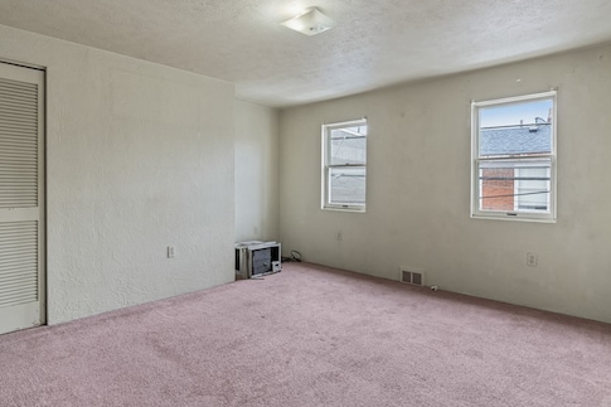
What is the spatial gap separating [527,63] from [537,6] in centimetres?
129

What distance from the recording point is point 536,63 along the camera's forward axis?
146 inches

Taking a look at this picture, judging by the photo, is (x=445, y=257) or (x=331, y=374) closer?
(x=331, y=374)

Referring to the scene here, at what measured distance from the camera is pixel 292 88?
4.81 meters

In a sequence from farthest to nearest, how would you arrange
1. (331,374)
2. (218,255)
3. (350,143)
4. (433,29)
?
(350,143)
(218,255)
(433,29)
(331,374)

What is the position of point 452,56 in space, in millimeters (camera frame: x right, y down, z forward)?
(1379, -1387, 3608)

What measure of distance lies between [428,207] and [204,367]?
3076mm

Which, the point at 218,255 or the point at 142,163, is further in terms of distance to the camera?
the point at 218,255

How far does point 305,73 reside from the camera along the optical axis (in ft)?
13.7

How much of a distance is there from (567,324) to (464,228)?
49.2 inches

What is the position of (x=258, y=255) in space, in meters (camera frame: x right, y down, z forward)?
(-0.60, 0.65, 4.89)

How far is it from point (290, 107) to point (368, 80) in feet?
5.84

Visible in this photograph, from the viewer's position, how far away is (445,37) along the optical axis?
3144 millimetres

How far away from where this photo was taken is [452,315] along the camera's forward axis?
11.6 feet

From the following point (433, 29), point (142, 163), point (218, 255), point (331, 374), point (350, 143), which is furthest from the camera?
point (350, 143)

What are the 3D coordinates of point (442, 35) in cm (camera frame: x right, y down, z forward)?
(111, -137, 312)

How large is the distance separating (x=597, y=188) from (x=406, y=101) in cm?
213

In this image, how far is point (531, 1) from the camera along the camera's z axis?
2.53 metres

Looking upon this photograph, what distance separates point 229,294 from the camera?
4.13 m

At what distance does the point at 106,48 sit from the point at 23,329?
247 cm

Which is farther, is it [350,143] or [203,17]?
[350,143]

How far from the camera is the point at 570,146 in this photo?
11.6 feet

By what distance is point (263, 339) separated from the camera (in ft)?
9.65
